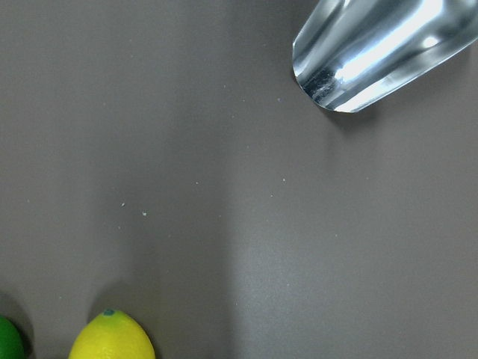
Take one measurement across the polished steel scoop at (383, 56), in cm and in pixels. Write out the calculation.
Real span ≈ 10.9 cm
Edges: (293, 56), (452, 56)
Span in pixels = 452 - 293 = 159 px
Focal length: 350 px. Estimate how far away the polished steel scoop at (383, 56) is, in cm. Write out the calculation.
Distance = focal length * real span / span in pixels = 350 * 10.9 / 159 = 24.0 cm
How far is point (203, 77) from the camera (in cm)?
27.6
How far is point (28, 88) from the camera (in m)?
0.287
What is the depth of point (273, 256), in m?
0.289
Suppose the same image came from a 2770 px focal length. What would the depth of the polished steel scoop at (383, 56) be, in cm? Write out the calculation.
Distance = focal length * real span / span in pixels = 2770 * 10.9 / 159 = 189.9 cm
